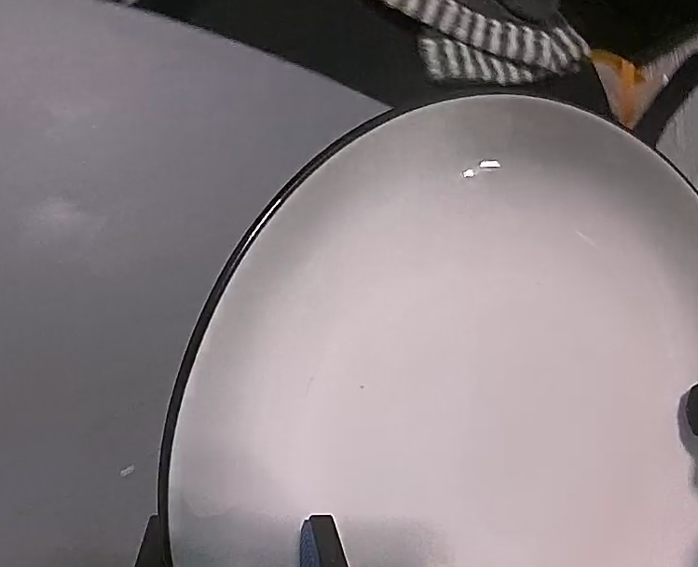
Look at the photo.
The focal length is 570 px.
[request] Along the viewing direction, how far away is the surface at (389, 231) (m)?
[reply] 0.121 m
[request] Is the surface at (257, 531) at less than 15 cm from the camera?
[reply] Yes
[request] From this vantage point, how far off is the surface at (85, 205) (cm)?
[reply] 16.5 cm
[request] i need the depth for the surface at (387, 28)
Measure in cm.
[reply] 49.3 cm
